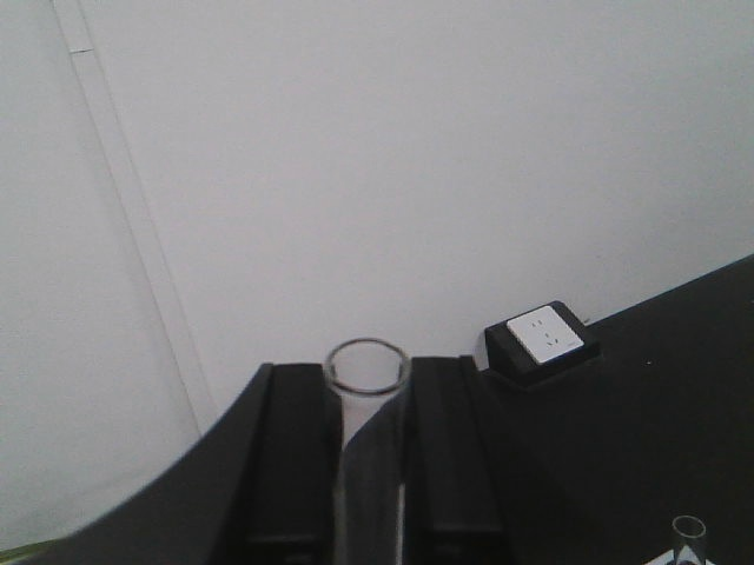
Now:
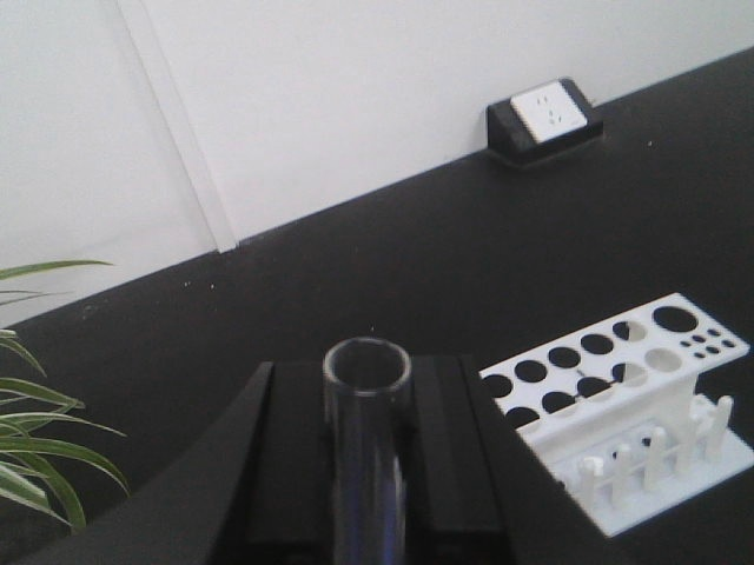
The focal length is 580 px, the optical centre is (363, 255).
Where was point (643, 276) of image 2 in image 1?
[664, 514]
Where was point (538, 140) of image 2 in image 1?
[539, 362]
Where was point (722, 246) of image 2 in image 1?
[739, 477]
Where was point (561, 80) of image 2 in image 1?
[552, 304]
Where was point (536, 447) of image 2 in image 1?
out of view
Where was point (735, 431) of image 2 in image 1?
out of view
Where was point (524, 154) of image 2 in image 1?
[527, 376]
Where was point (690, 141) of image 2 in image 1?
[688, 361]
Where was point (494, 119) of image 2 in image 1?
[492, 341]
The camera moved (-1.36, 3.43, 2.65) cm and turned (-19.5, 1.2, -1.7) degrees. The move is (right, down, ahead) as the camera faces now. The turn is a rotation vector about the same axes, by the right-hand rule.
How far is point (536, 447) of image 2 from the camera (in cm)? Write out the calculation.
In image 1: out of view, so can't triangulate
Estimated depth ≈ 38.1 cm
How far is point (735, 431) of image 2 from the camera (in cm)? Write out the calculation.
In image 1: out of view, so can't triangulate
Estimated depth ≈ 45.8 cm
